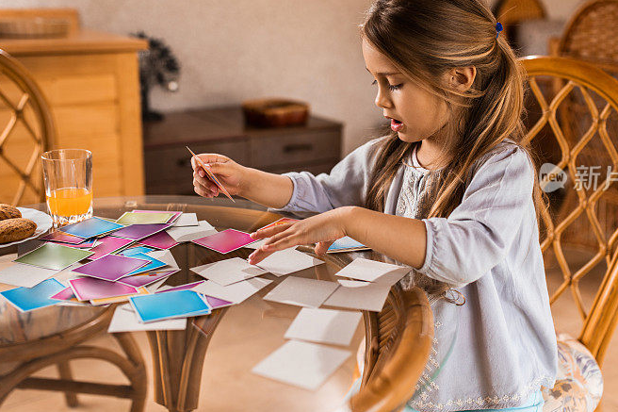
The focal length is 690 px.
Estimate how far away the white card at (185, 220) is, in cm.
110.9
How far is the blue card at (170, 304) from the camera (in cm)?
79.2
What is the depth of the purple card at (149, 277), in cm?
86.9
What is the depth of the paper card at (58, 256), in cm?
94.8
